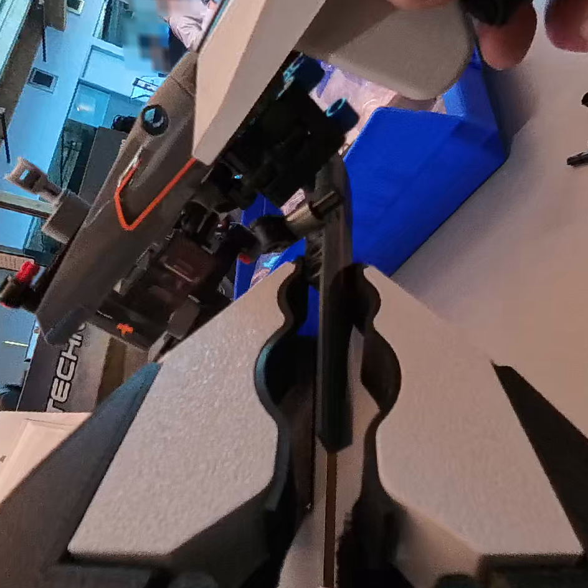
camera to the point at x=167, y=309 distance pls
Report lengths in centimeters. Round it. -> Somewhere near 17 cm.
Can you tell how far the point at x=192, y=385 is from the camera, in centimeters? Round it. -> 9 cm from the camera.
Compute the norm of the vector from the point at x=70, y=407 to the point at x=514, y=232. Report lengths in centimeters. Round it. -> Estimated: 38 cm.
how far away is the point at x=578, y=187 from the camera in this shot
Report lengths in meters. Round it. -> 0.26 m, roughly.
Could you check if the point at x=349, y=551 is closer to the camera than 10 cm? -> No.
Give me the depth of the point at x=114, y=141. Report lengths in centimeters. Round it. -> Roughly 112 cm from the viewpoint.
